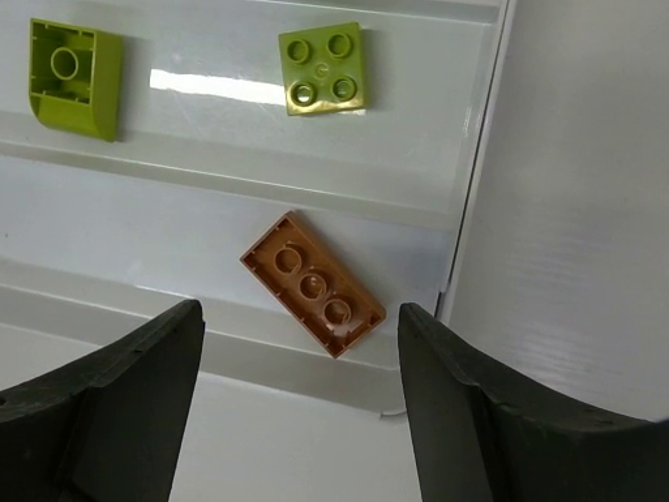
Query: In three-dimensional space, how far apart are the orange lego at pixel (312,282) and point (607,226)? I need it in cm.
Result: approx. 12.8 cm
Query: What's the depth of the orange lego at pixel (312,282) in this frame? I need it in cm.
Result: approx. 23.4 cm
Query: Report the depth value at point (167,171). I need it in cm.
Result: approx. 23.9 cm
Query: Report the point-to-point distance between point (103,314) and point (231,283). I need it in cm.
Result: approx. 7.3 cm
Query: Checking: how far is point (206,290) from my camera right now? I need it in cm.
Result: approx. 25.2 cm
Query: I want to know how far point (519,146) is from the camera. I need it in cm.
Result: approx. 21.5 cm
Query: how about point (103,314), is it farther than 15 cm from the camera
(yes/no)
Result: yes
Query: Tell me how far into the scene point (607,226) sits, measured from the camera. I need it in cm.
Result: approx. 21.7 cm
